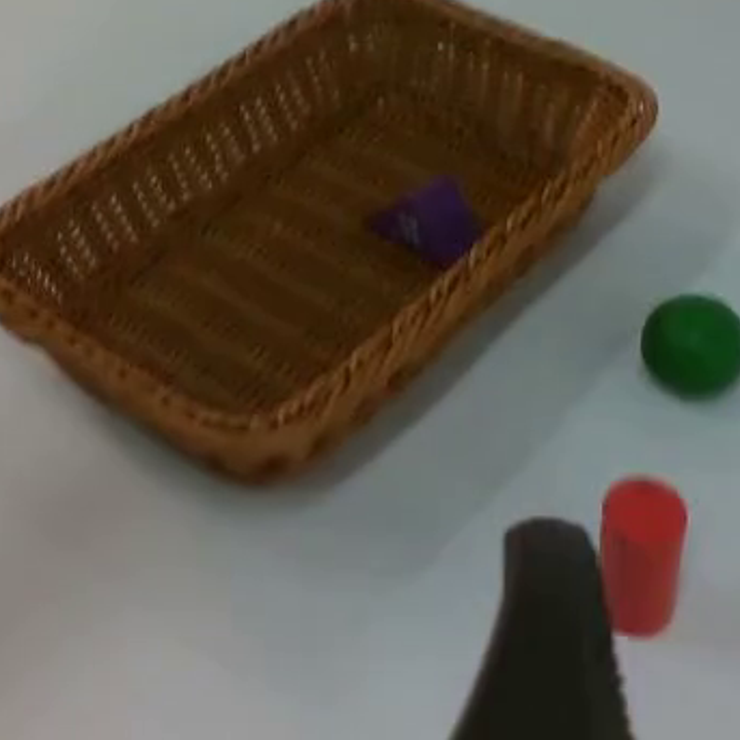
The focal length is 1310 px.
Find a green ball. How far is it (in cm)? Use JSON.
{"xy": [693, 331], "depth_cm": 54.3}
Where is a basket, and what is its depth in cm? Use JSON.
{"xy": [199, 266], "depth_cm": 62.9}
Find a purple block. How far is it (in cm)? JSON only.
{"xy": [434, 221], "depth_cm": 61.4}
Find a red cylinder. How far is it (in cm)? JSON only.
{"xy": [646, 512], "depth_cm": 44.7}
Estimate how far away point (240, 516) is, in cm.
52.6
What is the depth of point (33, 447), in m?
0.56
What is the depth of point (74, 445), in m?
0.56
